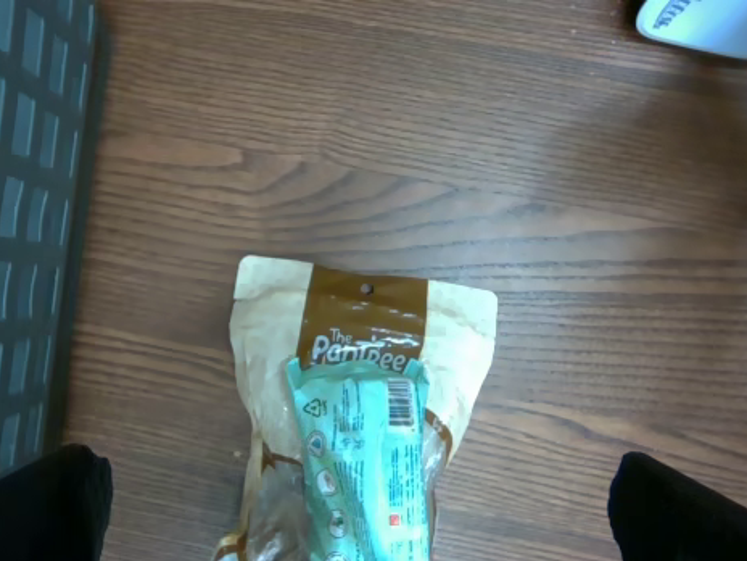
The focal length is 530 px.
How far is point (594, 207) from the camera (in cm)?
31.4
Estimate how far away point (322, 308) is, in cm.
29.4
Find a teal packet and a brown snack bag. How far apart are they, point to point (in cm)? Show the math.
Teal packet: pixel (377, 468), depth ≈ 26.5 cm
Brown snack bag: pixel (369, 323), depth ≈ 29.2 cm
Difference in the image plane ≈ 7.2 cm
Depth difference = 29.2 - 26.5 = 2.7 cm
Straight-line distance = √(difference in the image plane² + depth difference²) = √(7.2² + 2.7²) = 7.7 cm
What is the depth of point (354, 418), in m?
0.264
